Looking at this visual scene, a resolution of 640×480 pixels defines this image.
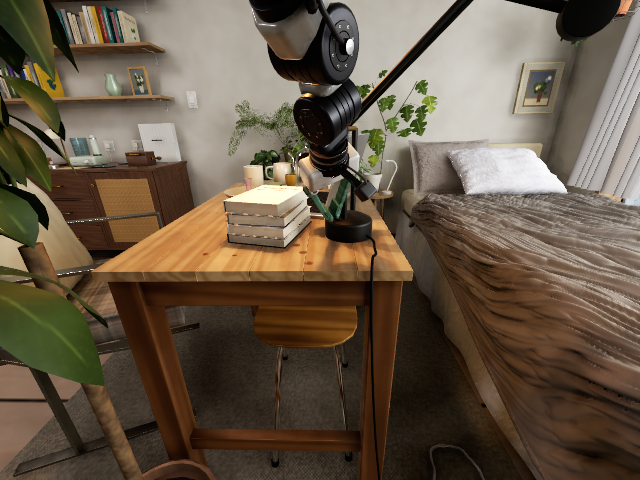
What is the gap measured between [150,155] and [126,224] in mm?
548

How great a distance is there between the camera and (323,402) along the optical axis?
106.4cm

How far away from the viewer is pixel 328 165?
44.6 centimetres

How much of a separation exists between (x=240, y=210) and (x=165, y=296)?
228mm

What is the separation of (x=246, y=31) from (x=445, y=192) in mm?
1860

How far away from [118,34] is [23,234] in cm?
245.4

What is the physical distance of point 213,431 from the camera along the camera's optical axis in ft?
2.447

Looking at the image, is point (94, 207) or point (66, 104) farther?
point (66, 104)

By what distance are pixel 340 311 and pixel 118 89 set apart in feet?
7.848

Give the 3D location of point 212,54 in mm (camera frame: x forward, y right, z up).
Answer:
(2077, -802, 1384)

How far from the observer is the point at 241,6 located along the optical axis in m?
1.964

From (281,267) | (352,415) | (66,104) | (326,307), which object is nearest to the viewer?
(281,267)

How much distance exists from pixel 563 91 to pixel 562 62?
205mm

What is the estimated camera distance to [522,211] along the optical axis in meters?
1.400

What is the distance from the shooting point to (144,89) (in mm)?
2099

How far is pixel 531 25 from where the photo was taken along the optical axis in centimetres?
196.1

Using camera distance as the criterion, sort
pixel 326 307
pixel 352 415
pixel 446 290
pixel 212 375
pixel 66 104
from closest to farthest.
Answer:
pixel 326 307
pixel 352 415
pixel 212 375
pixel 446 290
pixel 66 104

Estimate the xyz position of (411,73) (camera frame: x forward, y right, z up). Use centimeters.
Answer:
(209.0, 68.7, 125.0)

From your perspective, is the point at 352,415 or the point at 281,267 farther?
the point at 352,415

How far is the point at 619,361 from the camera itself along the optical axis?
56.4 cm

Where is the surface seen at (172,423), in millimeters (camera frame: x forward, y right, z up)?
(686, -364, -452)

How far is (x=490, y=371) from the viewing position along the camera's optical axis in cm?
91.8

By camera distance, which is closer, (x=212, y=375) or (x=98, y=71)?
(x=212, y=375)
